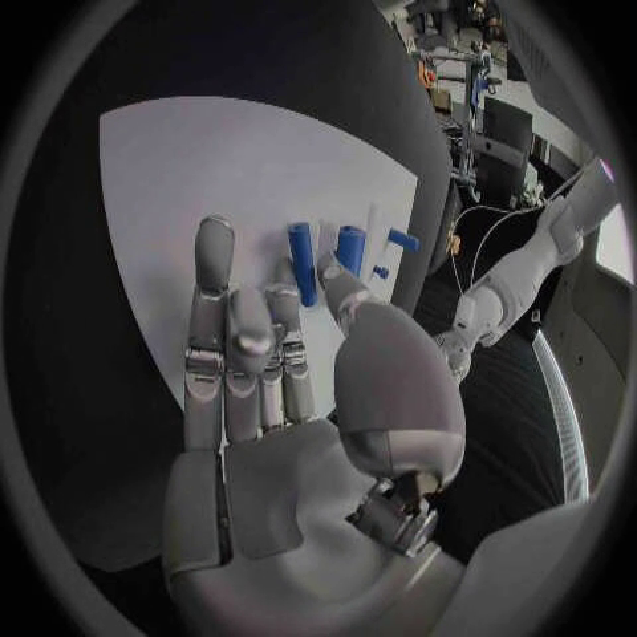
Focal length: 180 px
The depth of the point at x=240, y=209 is 0.099m.
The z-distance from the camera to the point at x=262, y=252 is 0.122m.
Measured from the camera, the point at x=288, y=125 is 0.093m away.
